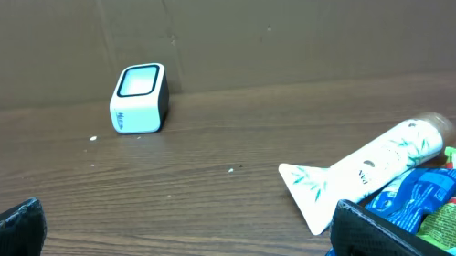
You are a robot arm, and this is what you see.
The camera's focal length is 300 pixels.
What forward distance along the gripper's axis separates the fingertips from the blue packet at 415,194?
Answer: 13.3 cm more.
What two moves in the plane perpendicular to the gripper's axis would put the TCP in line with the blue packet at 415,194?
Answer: Move the gripper 20.1 cm to the right and 10.6 cm down.
